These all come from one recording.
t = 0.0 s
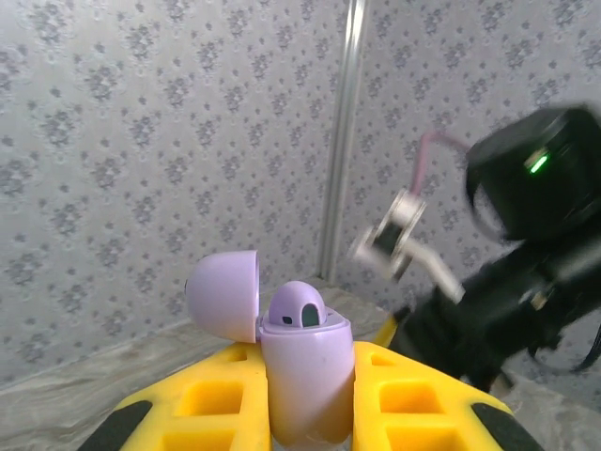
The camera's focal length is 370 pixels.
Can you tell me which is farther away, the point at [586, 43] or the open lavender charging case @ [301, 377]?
point at [586, 43]
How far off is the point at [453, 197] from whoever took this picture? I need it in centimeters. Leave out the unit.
76.6
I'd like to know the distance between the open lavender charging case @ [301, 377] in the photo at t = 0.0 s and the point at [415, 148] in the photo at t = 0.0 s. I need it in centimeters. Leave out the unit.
80.5
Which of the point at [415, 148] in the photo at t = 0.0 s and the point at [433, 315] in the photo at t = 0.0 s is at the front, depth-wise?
point at [433, 315] in the photo at t = 0.0 s
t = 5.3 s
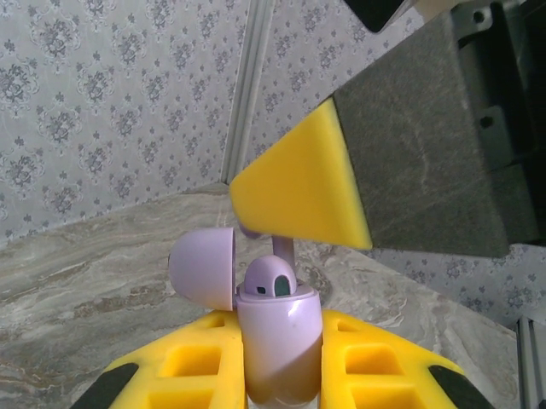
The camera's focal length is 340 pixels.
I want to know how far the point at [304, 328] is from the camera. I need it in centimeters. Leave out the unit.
7.2
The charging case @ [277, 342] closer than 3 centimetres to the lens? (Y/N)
N
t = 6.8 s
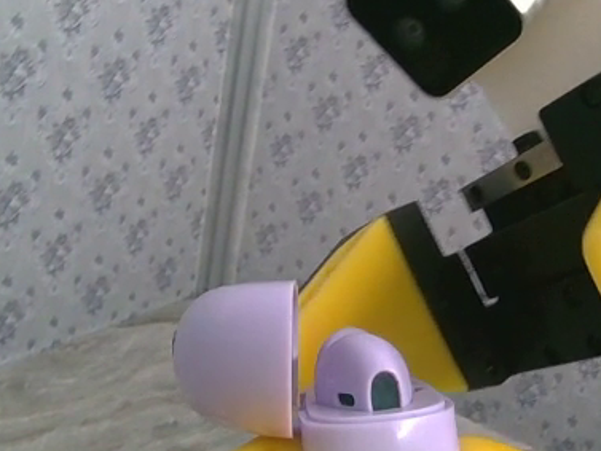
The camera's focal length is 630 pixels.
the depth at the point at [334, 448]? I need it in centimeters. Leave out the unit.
7.2
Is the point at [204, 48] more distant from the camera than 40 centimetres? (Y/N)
Y
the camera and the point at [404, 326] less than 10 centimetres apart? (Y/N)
N
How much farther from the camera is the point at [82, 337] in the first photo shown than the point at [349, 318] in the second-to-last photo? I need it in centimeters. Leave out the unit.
51.5
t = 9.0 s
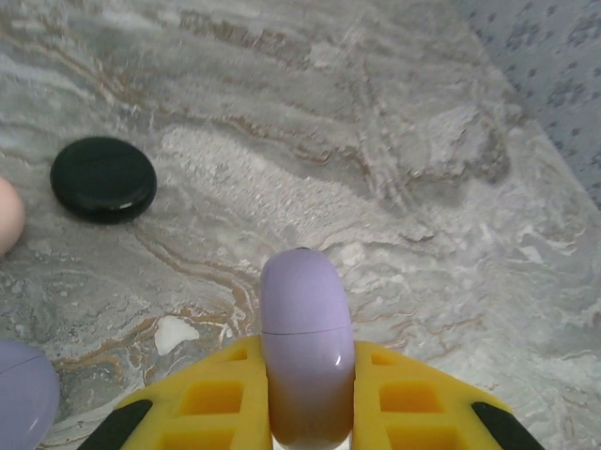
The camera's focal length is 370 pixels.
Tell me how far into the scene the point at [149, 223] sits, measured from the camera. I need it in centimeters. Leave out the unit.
20.5
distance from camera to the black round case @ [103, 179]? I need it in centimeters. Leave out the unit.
18.3
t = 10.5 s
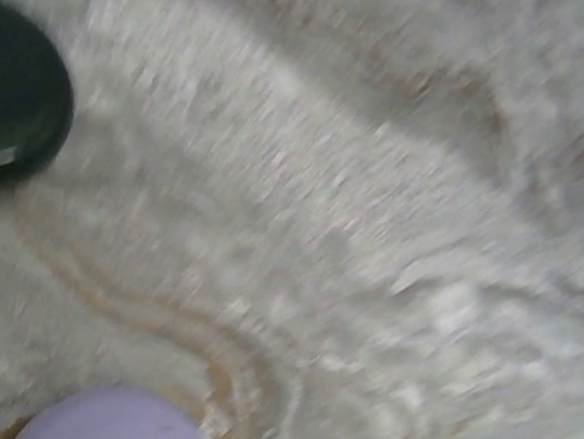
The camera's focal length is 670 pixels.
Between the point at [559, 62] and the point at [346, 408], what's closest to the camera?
point at [346, 408]
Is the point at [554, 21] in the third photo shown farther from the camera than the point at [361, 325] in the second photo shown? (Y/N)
Y
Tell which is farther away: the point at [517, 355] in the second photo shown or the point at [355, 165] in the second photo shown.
point at [517, 355] in the second photo shown
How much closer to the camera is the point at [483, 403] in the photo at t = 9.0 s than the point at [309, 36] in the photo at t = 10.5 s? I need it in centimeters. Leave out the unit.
16.7
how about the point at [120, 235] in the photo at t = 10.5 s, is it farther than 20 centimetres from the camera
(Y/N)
N
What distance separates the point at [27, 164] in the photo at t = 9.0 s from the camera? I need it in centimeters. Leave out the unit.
18.8
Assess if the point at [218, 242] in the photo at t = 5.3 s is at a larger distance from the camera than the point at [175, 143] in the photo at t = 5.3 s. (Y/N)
N
